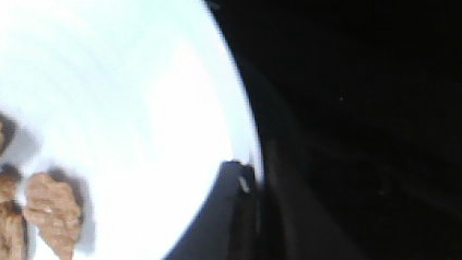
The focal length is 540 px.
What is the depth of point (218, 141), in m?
0.129
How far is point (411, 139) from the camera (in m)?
0.198
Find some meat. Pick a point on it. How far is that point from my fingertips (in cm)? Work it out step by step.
Where the fingertips would meet: at (262, 200), depth: about 11.7 cm
Meat: at (51, 208), depth: about 15.0 cm
Forward = object depth - fingertip depth = 15.0 - 11.7 = 3.3 cm
Right of the fingertips: about -5.8 cm
Down from the fingertips: about 1.1 cm
Straight-line distance = sqrt(forward^2 + right^2 + down^2) = sqrt(3.3^2 + (-5.8)^2 + 1.1^2) = 6.8 cm
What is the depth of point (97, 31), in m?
0.147
